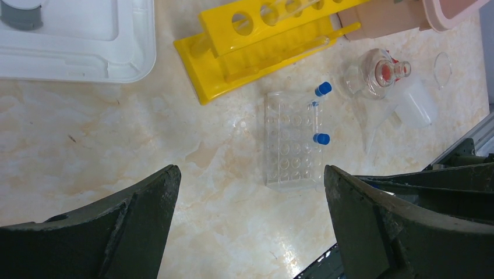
Sweeping your gaze down the frame from its upper edge, which would you notice first, the blue cap at pixel [321, 138] or the white lid at pixel [91, 45]?
[A] the blue cap
[B] the white lid
-> [B] the white lid
In the camera view, which side of the blue cap at pixel [321, 138], right or left, faces toward the gripper?
[A] right
[B] left
-> [B] left
Once the picture is rotated 180 degrees, which would have the smaller top-origin y pixel value, the white lid at pixel [91, 45] or the blue cap at pixel [321, 138]?
[A] the blue cap
[B] the white lid
-> [A] the blue cap
Which way must the camera pan, left or right, for the white lid at pixel [91, 45] to leave the frame without ever passing the middle?
[A] right
[B] left
-> [A] right
If a sideways scanning beam hits the white lid at pixel [91, 45] after the blue cap at pixel [321, 138], is it travelling toward the right or left?
[A] right
[B] left
-> [B] left
